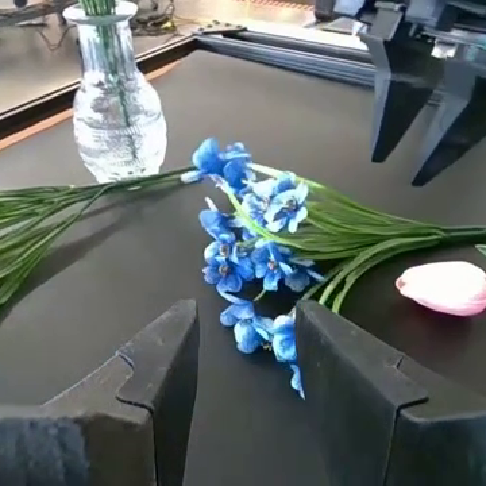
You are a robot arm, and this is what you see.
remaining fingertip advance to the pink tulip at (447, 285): 5 inches
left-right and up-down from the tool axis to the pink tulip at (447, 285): 5 inches right, 2 inches down
